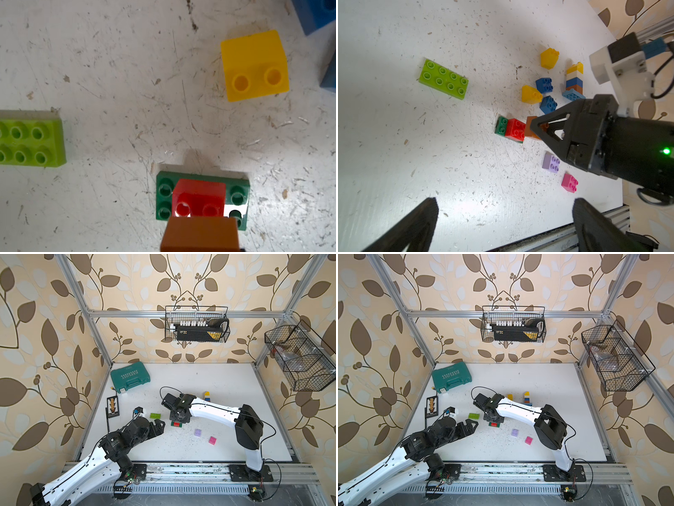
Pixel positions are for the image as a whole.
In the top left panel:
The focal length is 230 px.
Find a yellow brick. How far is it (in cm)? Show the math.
Location: (255, 64)
Edges: (223, 71), (286, 59)
Apparent size = √((286 - 223)² + (71 - 59)²) = 64 px
True size ≈ 3.3 cm
Distance from the camera = focal length · true size / apparent size = 230 · 3.3 / 64 = 11.9 cm
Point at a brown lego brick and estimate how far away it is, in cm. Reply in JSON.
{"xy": [200, 243], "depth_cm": 8.7}
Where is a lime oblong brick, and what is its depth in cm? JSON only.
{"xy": [18, 141], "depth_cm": 16.5}
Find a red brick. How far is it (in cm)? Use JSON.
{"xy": [198, 195], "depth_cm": 13.7}
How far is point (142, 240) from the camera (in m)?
0.18
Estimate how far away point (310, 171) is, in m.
0.16
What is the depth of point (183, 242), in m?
0.09
